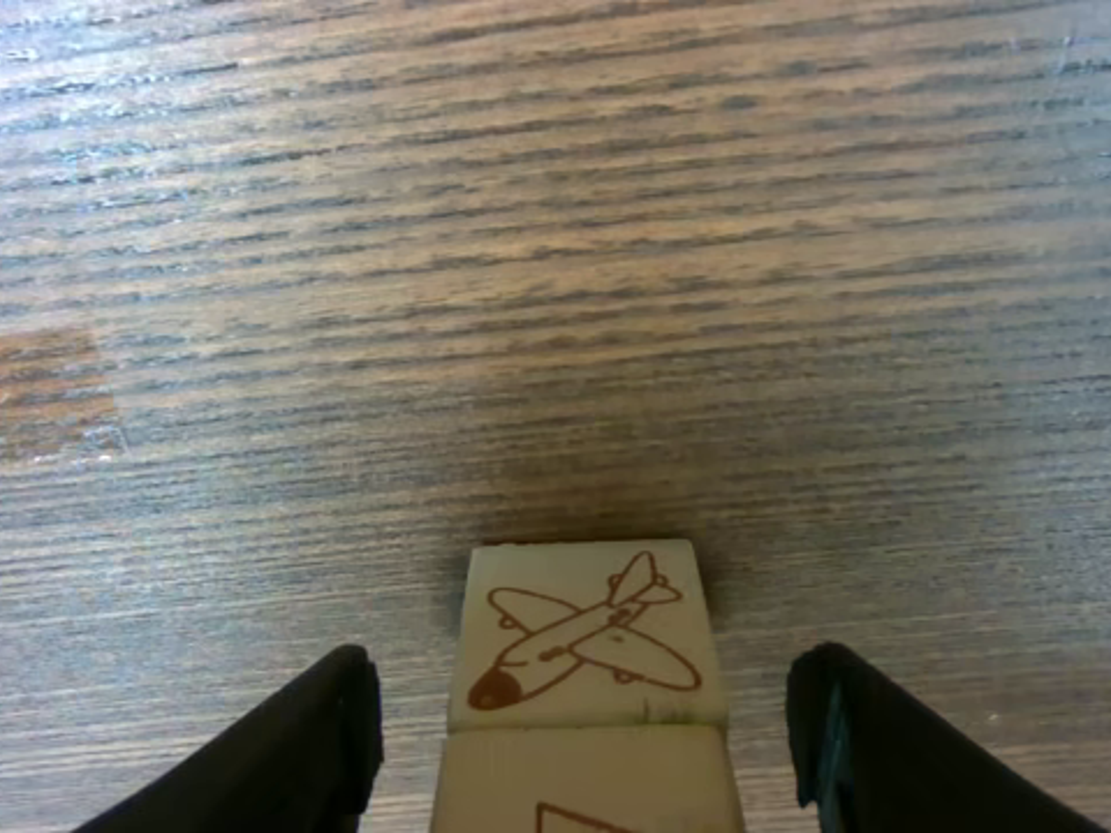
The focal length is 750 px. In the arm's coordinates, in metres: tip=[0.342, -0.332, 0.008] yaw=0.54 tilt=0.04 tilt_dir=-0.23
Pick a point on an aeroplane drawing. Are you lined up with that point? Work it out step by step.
Aeroplane drawing: pixel (577, 637)
Going straight down, the gripper lands at: (586, 593)
Offset right in the picture ≈ -0.002 m
Offset up in the picture ≈ 0.010 m (measured in the arm's xy plane; from this camera angle, the point appears below the landing spot)
Picture right, in the arm's axes = (cos(yaw), sin(yaw)) = (cos(0.54), sin(0.54)) = (0.858, 0.514)
Picture up, in the arm's axes = (-sin(yaw), cos(yaw)) = (-0.514, 0.858)
Move = offset right · picture right + offset up · picture up = -0.002 · (0.858, 0.514) + 0.010 · (-0.514, 0.858) = (-0.007, 0.008) m
Goal = tip + move = (0.342, -0.332) + (-0.007, 0.008) = (0.335, -0.324) m
Length of the move = √((-0.007)² + 0.008²) = 0.011 m
Lined up (within 0.02 m)? 0.011 < 0.02, so yes
